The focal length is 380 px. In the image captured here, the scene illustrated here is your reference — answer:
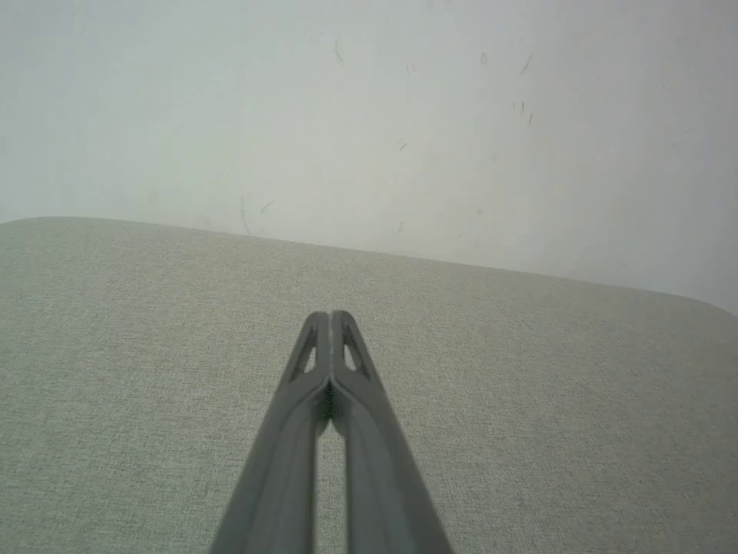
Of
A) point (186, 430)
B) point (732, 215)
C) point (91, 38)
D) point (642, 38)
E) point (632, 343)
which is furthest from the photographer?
point (732, 215)

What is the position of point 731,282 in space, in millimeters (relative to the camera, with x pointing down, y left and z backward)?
(10, -740, -786)

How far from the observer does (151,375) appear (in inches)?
9.45

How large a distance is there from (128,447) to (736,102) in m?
0.910

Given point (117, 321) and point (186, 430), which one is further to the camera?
point (117, 321)

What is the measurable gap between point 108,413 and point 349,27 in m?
0.536

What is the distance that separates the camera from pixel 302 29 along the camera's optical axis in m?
0.512

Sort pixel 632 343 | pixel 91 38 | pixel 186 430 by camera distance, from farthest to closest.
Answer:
pixel 91 38 > pixel 632 343 > pixel 186 430

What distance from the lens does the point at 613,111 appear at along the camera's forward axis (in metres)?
0.604

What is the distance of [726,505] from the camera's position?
255mm

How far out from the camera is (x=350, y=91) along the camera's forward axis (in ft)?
1.824

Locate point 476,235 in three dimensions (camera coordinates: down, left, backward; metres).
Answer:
(-0.073, -0.189, -0.688)

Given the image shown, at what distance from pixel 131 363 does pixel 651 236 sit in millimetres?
841

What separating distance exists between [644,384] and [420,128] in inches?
17.34

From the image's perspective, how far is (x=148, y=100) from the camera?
0.536 m

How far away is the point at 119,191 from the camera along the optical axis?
0.598 m

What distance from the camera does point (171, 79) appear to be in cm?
52.6

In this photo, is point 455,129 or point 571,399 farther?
point 455,129

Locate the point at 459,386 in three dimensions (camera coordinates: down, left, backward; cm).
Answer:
(8.5, -6.9, -29.1)

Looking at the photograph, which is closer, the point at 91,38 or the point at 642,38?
the point at 91,38

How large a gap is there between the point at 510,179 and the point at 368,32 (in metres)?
0.314

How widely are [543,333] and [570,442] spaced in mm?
138

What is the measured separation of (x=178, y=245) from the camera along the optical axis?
42.5 centimetres
